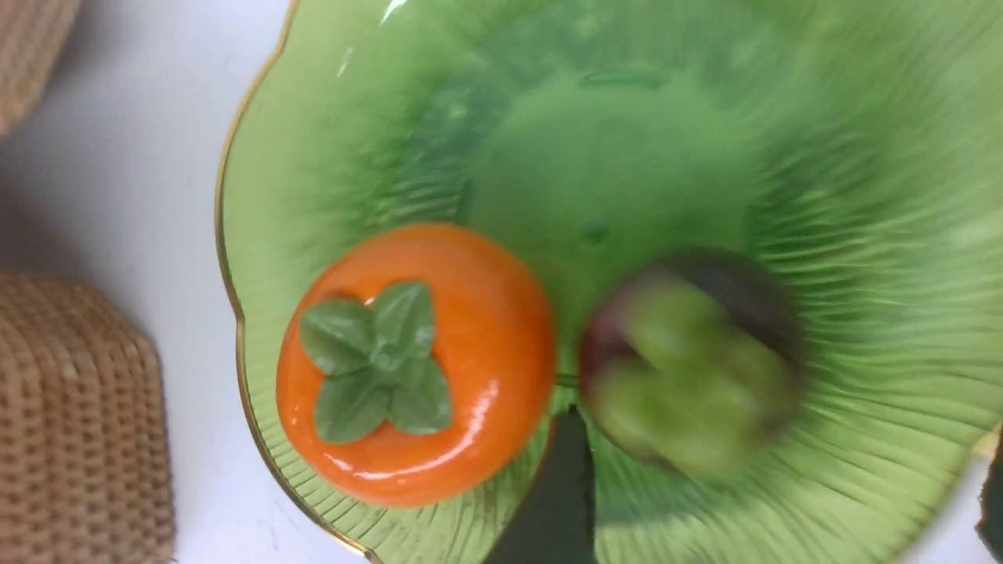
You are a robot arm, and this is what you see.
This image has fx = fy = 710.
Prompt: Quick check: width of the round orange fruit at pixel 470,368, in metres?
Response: 0.077 metres

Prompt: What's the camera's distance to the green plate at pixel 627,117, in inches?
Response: 9.4 inches

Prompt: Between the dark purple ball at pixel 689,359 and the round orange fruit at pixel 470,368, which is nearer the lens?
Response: the dark purple ball

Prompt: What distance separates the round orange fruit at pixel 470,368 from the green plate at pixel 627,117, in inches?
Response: 4.1 inches

